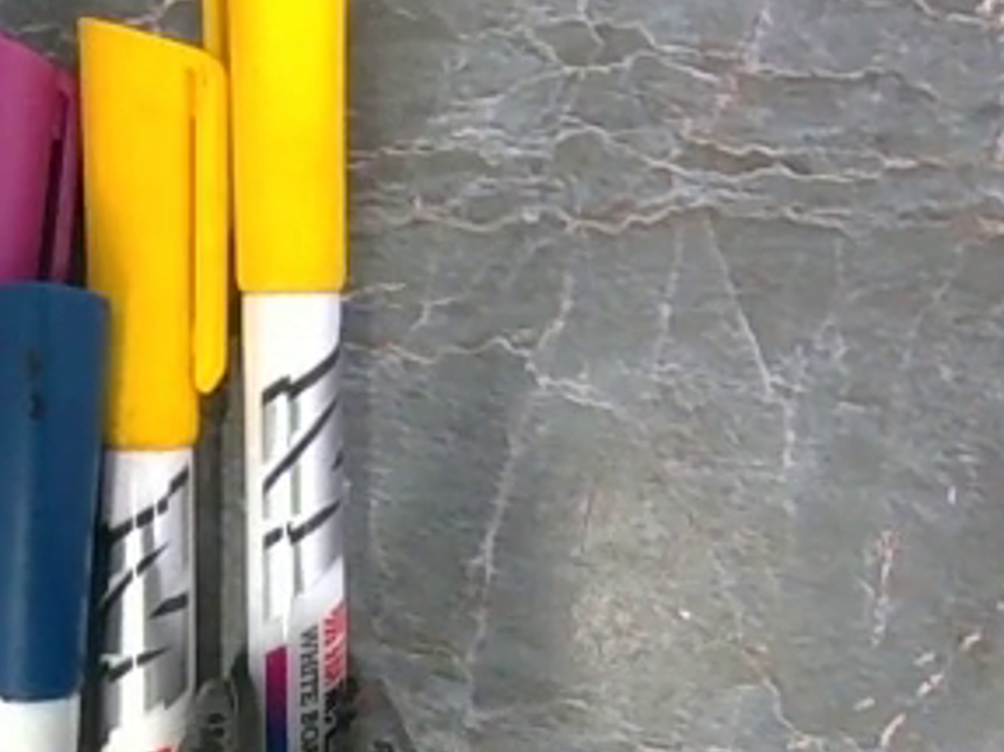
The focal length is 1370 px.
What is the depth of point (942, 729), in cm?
14.8
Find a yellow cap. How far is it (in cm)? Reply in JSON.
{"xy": [155, 96], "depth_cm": 13.0}
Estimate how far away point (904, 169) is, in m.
0.14
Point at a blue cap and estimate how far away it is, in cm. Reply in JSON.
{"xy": [47, 334], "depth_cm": 13.0}
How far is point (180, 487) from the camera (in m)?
0.14
